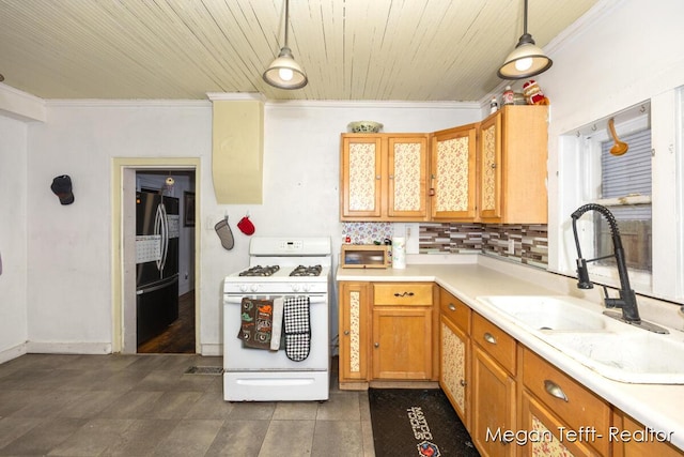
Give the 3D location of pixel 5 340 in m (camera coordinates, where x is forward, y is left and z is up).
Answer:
(2.69, 3.12, -1.04)

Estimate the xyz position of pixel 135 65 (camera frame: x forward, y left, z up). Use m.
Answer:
(2.22, 1.59, 1.25)

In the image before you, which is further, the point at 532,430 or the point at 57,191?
the point at 57,191

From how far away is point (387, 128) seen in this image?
2.87 meters

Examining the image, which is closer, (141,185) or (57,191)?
(57,191)

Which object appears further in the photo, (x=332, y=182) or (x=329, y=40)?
(x=332, y=182)

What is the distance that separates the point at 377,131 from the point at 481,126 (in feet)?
2.89

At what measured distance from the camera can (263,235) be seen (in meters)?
2.85

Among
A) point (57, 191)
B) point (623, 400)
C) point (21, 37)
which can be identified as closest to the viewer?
point (623, 400)

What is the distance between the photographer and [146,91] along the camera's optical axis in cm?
265

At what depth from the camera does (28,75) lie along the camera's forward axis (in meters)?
2.37

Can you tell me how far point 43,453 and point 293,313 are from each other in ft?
5.18

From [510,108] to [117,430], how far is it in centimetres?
327

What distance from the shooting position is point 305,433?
1788 mm

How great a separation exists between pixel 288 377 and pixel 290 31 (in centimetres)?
231

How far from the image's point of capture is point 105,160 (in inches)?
112

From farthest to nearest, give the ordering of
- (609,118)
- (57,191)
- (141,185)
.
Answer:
(141,185), (57,191), (609,118)

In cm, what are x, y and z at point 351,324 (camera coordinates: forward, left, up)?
(222, -7, -74)

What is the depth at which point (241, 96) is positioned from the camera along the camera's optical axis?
269 cm

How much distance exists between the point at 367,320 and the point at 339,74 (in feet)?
6.43

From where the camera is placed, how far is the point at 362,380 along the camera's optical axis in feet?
7.30

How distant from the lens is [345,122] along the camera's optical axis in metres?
2.85

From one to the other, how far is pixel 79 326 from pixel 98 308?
0.85ft
